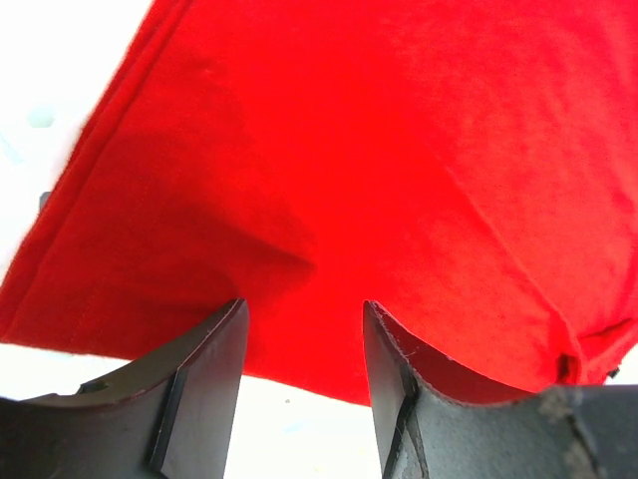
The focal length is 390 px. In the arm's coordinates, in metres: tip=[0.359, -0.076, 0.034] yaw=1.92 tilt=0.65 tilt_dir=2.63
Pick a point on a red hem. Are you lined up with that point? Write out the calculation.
Red hem: at (92, 138)
Spot straight below the gripper: (284, 286)
Gap right in the picture ≈ -0.057 m
Gap up in the picture ≈ 0.065 m
Picture right, in the arm's axes = (cos(yaw), sin(yaw)) = (cos(1.92), sin(1.92)) = (-0.342, 0.940)
Picture up, in the arm's axes = (-sin(yaw), cos(yaw)) = (-0.940, -0.342)
Move = gap right · picture right + gap up · picture up = -0.057 · (-0.342, 0.940) + 0.065 · (-0.940, -0.342) = (-0.042, -0.076) m
Target = tip + move = (0.359, -0.076) + (-0.042, -0.076) = (0.317, -0.152) m
Length of the move = √((-0.042)² + (-0.076)²) = 0.087 m
Lined up (within 0.02 m)? 0.087 ≥ 0.02, so no
